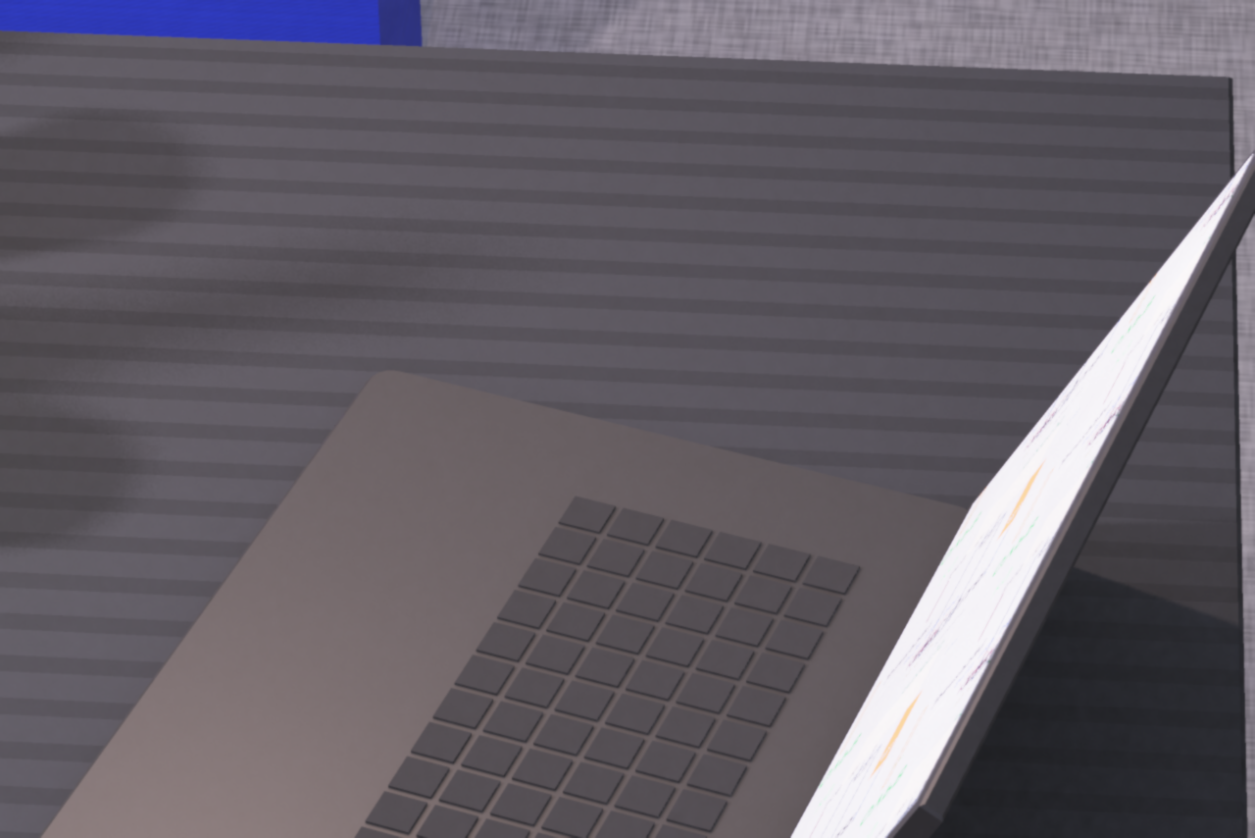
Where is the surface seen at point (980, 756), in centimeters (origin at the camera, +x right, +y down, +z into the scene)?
(12.3, 11.7, 171.2)

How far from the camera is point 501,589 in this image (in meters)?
1.767

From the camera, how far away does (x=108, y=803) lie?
1.681m

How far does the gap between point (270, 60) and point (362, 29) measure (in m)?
1.296

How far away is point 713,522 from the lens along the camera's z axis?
179.5 cm

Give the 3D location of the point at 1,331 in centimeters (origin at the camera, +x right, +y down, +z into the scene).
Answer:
(-24.3, -3.4, 191.1)

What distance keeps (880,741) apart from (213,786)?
9.80 inches

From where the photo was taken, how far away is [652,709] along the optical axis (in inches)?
67.45

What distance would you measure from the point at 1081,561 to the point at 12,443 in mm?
405

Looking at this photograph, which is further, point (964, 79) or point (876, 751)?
point (964, 79)

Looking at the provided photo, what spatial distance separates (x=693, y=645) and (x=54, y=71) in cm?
46.5

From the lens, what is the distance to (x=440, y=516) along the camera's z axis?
180.0 cm

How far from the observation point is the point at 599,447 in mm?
1830

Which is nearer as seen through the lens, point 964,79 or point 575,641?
point 575,641

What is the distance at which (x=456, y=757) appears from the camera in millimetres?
1696

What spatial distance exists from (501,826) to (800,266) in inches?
13.88

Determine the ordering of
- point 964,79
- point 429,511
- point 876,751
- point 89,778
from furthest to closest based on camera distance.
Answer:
point 964,79
point 429,511
point 89,778
point 876,751

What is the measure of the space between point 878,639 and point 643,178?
31.1 centimetres

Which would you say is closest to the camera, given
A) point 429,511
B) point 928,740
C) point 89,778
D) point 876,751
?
point 928,740

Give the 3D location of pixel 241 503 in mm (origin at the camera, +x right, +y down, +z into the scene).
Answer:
(-143, 32, 1826)

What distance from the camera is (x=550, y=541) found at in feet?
5.860

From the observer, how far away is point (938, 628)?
163.1 cm
